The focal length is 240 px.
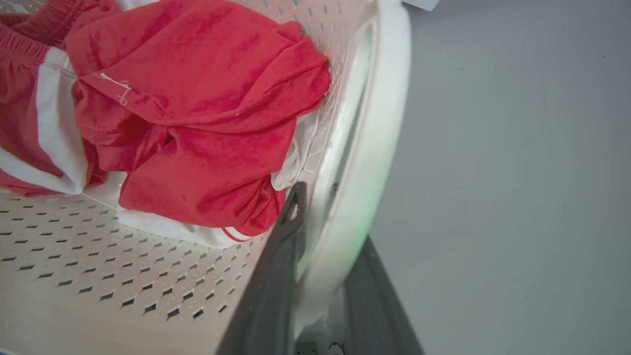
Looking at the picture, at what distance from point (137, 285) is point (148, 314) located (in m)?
0.030

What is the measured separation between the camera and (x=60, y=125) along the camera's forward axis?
7.44 inches

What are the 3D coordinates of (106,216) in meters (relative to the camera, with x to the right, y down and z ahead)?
(-0.193, 0.038, 0.219)

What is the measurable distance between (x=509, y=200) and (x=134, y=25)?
0.544 meters

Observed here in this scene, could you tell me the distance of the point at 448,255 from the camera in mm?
353

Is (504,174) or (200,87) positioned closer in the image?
(200,87)

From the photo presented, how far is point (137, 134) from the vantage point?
0.682ft

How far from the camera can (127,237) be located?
8.17 inches

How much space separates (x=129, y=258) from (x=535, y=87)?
2.033ft

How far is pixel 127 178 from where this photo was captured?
214 mm

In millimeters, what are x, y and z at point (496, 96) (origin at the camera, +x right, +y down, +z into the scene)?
(317, -137, 408)

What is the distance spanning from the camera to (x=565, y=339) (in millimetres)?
327

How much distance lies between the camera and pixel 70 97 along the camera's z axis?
199 mm

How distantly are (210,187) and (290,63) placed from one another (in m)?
0.118

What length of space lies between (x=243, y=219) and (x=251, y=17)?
175 millimetres

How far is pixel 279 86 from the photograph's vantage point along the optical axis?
194 mm

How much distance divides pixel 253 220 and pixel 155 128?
0.116 m

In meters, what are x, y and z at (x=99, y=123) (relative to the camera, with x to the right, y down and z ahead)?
(-0.179, -0.044, 0.196)

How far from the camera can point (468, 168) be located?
15.75 inches

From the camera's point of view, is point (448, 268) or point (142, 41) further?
point (448, 268)
